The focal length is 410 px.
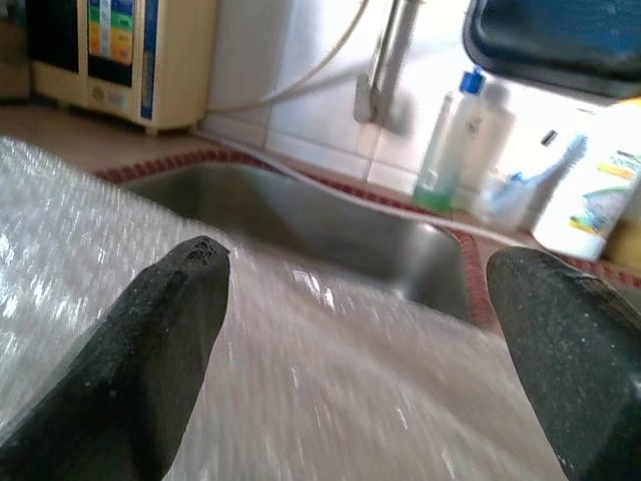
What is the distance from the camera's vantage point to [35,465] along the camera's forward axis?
0.05 metres

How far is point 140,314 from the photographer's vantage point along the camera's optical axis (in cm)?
6.4

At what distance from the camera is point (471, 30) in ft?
1.86

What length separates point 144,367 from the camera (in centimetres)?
5.9

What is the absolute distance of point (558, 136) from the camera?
0.51 m

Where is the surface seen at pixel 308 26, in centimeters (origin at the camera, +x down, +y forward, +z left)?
(-33.6, 64.3, 1.7)

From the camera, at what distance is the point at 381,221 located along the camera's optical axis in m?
0.61

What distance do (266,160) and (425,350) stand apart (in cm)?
47.5

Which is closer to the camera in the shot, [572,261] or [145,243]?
[145,243]

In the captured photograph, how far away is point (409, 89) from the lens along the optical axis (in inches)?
25.06

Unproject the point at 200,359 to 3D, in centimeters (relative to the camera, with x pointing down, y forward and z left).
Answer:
(2.6, 8.2, 2.4)

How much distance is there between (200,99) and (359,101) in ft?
0.92

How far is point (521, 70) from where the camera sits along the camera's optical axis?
55.5cm

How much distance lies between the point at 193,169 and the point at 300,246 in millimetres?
207

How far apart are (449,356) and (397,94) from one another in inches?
20.00

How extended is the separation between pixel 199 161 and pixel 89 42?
0.22 metres

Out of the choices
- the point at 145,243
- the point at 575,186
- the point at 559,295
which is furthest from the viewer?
the point at 575,186

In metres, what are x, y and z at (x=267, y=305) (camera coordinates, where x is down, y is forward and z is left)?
(0.041, 0.229, 0.030)

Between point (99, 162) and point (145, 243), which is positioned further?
point (99, 162)

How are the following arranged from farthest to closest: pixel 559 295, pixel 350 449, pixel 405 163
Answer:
pixel 405 163, pixel 350 449, pixel 559 295

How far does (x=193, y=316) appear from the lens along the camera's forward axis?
0.08m

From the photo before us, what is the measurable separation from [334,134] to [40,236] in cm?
51.8

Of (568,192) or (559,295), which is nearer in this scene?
(559,295)
